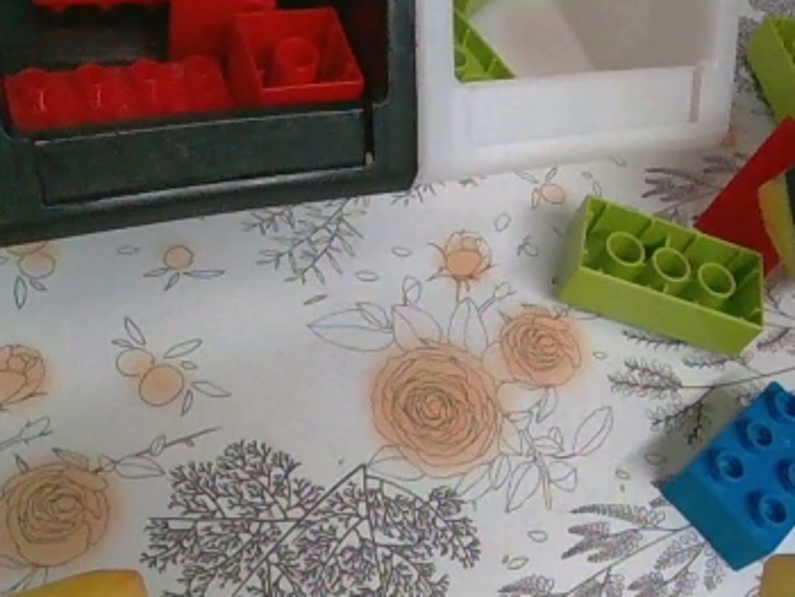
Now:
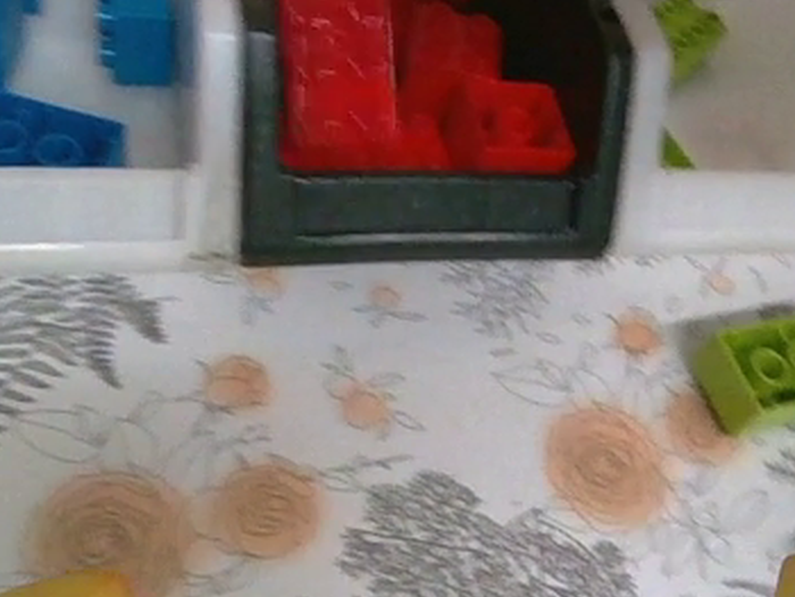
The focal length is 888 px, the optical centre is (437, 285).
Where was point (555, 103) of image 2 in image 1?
[339, 25]
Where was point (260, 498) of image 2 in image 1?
[45, 500]
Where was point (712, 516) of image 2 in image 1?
[555, 442]
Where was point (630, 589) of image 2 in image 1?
[470, 533]
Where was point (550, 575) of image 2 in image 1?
[383, 532]
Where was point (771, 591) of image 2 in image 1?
[622, 512]
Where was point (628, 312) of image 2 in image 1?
[453, 237]
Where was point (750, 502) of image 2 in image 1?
[595, 421]
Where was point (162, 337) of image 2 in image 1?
out of view
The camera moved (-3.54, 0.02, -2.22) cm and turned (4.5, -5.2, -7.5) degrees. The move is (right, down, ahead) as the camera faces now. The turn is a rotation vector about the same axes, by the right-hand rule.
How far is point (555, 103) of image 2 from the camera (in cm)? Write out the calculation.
Match in image 1: (339, 25)
Lens distortion: small
Without the rotation = (339, 25) rotated by (-4.5, 5.2, 7.5) degrees = (450, 95)
Parallax in x = 450 - 555 = -105 px
Pixels from centre = 450 - 437 = 13 px
Depth = (focal length × move right - pixels from centre × move ahead) / parallax = (888 × (-3.54) - 13 × (-2.22)) / (-105) = (-3143.52 - (-28.86)) / (-105) = -3114.66 / (-105) = 29.7 cm
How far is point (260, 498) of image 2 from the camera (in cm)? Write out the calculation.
Match in image 1: (45, 500)
Lens distortion: small
Without the rotation = (45, 500) rotated by (-4.5, 5.2, 7.5) degrees = (103, 518)
Parallax in x = 103 - 260 = -157 px
Pixels from centre = 103 - 437 = -334 px
Depth = (focal length × move right - pixels from centre × move ahead) / parallax = (888 × (-3.54) - (-334) × (-2.22)) / (-157) = (-3143.52 - 741.48) / (-157) = -3885 / (-157) = 24.7 cm
